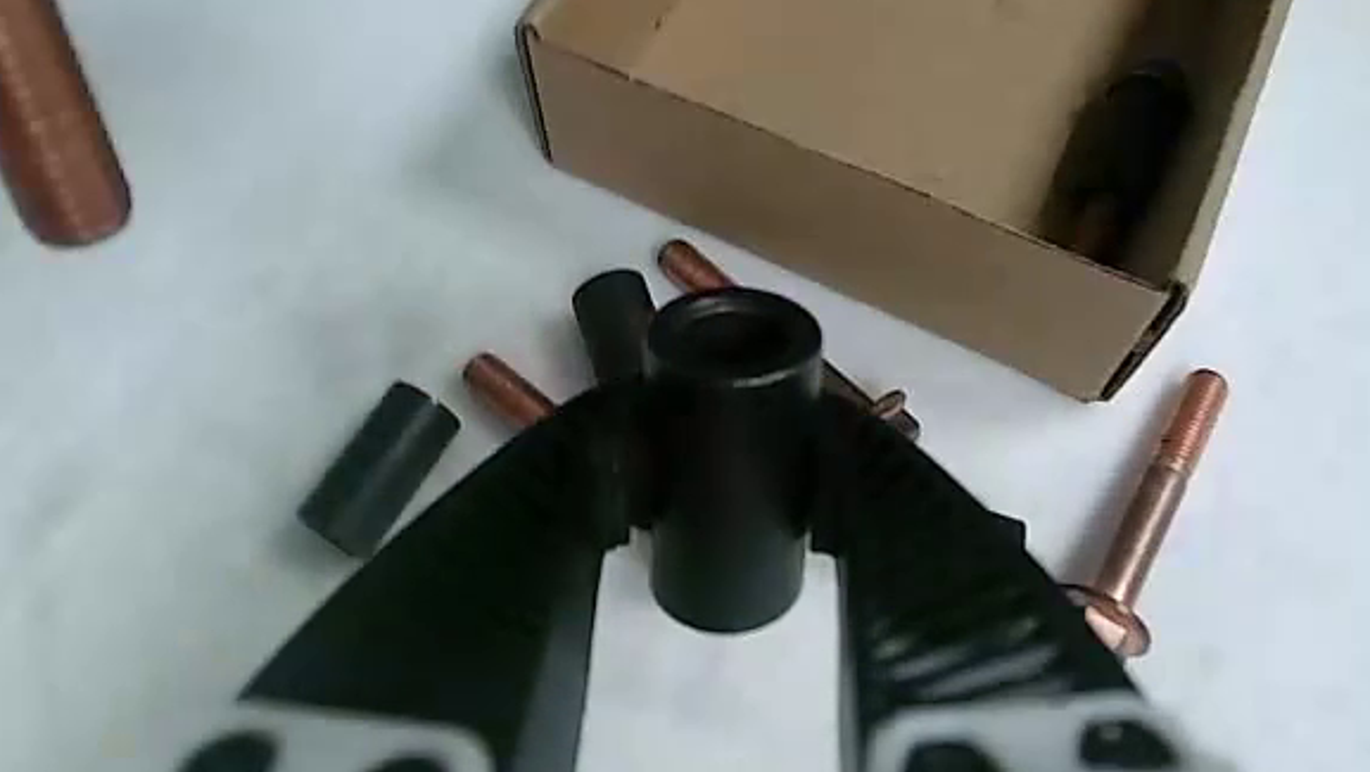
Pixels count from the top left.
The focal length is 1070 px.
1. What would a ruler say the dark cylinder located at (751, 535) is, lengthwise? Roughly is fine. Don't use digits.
four centimetres
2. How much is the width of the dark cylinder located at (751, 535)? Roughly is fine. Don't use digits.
two centimetres
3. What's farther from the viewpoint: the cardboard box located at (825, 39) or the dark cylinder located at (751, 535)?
the cardboard box
